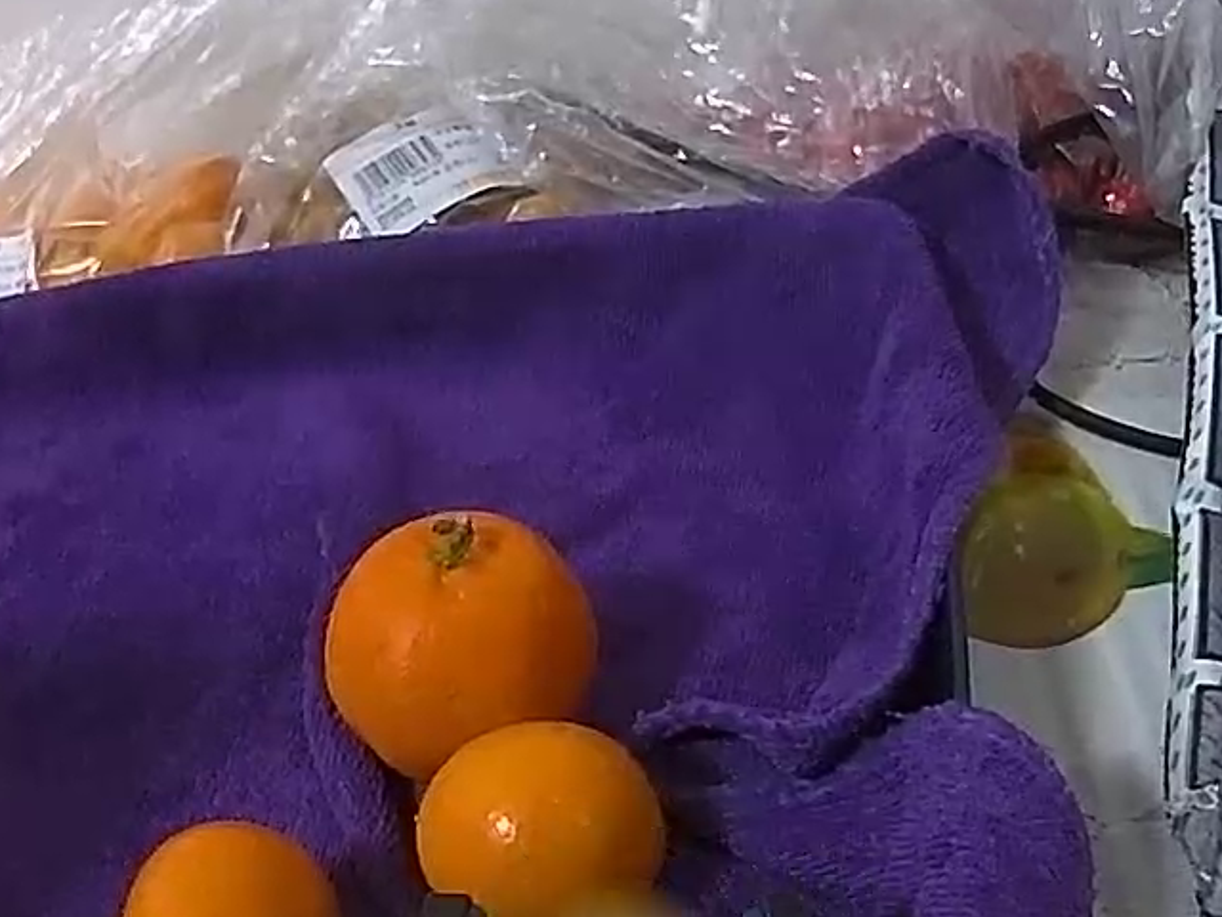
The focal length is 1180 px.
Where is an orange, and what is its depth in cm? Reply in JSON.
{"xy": [543, 818], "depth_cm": 14.9}
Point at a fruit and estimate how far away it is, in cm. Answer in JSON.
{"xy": [457, 629], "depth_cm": 16.8}
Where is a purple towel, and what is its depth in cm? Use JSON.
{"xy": [107, 499], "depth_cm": 26.6}
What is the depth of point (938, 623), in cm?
16.0
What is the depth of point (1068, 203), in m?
0.278
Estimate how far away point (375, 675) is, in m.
0.173
